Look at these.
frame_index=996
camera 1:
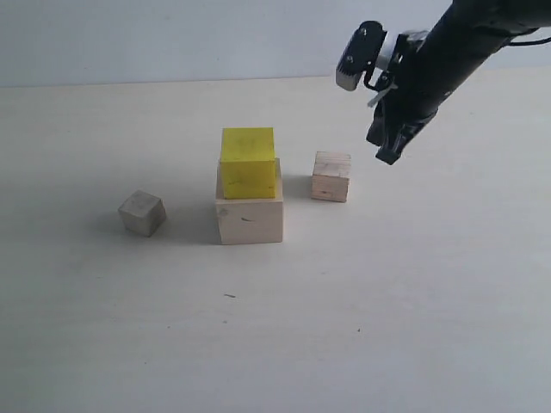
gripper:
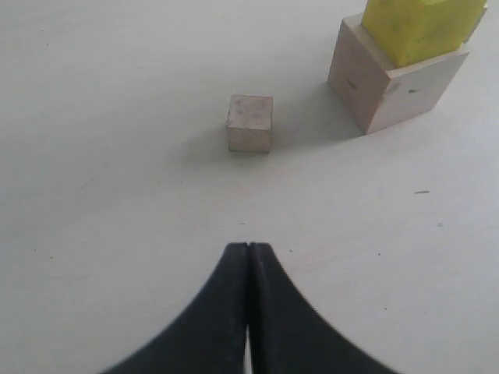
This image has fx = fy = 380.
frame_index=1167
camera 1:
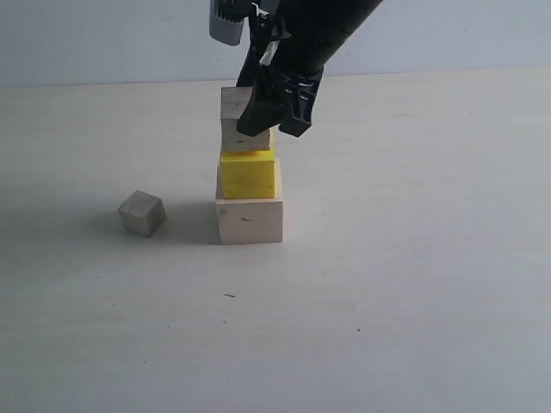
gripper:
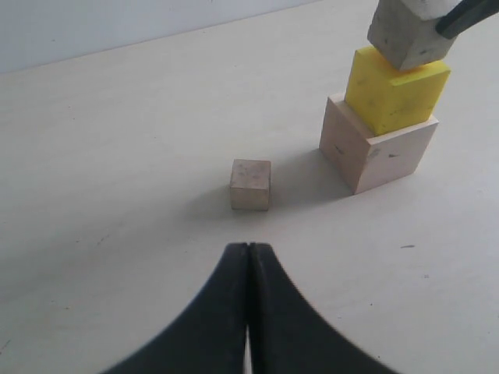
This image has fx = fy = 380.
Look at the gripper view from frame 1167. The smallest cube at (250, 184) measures forty millimetres across.
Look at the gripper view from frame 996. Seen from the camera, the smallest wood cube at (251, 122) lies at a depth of three hundred forty-three millimetres.
